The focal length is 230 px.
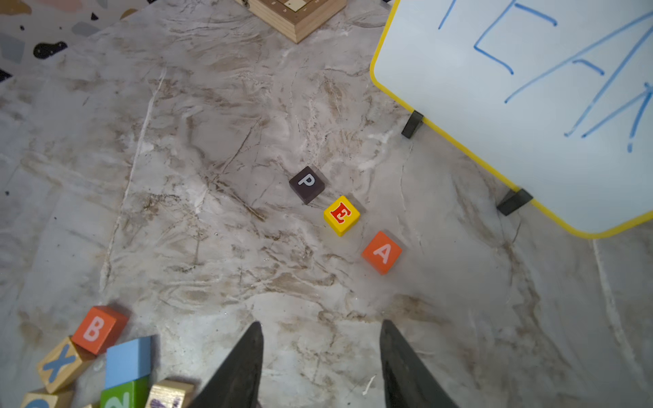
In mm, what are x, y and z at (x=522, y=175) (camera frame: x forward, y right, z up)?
(240, 211, 26)

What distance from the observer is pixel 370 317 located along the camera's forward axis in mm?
224

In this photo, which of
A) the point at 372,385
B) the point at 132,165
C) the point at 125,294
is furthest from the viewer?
the point at 132,165

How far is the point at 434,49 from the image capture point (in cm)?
24.8

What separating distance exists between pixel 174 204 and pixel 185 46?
0.840ft

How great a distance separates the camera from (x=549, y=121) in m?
0.210

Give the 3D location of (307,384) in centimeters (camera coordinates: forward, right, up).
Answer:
(20.6, -1.3, -15.2)

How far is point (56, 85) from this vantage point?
1.109 ft

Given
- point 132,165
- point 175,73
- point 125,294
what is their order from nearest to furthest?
point 125,294
point 132,165
point 175,73

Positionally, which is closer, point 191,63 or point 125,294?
point 125,294

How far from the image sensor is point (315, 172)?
28.1 centimetres

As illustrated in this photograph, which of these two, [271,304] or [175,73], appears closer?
[271,304]

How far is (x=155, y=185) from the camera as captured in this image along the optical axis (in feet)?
0.909

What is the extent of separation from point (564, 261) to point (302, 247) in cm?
27.6

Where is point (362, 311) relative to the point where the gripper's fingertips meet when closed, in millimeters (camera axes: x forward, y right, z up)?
(131, 40, -50)

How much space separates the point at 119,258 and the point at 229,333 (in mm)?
146

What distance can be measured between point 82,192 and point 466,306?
44.7 cm

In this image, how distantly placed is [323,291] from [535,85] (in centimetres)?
26.7

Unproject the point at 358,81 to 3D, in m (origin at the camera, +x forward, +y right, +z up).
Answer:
(0.332, 0.055, 0.163)

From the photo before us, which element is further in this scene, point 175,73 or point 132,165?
point 175,73

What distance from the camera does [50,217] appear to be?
26.5cm

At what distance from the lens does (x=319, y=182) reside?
0.855 ft

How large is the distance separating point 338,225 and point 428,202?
0.366ft

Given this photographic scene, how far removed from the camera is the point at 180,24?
0.383 metres

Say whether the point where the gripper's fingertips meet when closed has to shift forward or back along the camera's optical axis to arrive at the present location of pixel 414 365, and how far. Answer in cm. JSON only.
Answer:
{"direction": "back", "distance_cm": 2.6}

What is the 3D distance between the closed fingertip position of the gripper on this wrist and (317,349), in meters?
0.143

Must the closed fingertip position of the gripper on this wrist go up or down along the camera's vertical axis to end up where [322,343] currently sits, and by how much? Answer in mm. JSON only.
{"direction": "down", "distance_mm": 74}
